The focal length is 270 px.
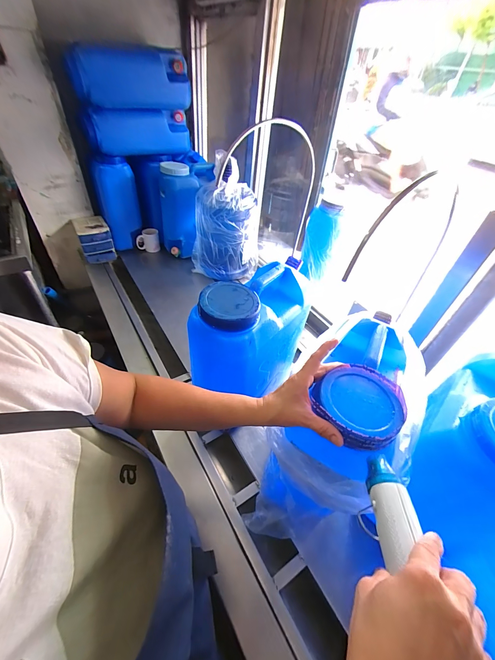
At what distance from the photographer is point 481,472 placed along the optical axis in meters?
0.401

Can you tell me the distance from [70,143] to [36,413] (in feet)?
4.525

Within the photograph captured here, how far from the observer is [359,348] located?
21.40 inches

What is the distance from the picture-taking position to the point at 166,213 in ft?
4.359

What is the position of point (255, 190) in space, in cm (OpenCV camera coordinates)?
(3.8, -67.0, 130.9)

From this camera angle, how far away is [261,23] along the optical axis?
40.94 inches

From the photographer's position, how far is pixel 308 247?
1.166m

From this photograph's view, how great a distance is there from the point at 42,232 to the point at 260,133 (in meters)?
1.120

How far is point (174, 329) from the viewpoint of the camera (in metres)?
1.068

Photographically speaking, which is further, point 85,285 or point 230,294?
point 85,285

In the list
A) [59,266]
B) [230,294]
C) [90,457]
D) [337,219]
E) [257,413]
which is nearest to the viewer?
[90,457]

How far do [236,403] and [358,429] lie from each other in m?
0.170

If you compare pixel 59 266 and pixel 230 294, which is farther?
pixel 59 266

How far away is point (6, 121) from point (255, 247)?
3.503 feet

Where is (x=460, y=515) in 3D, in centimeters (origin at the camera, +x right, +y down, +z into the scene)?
(33.9, 29.7, 43.6)

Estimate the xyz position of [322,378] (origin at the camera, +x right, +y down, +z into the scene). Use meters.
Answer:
(0.114, 0.074, 0.418)

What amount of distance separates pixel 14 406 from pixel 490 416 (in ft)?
1.869

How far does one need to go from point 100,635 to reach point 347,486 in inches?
12.98

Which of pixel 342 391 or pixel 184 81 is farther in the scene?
pixel 184 81

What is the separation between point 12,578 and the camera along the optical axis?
0.522 feet

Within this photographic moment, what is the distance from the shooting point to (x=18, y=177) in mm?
1127

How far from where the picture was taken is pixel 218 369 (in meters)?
0.576

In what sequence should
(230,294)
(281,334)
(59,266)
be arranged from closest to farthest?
1. (230,294)
2. (281,334)
3. (59,266)
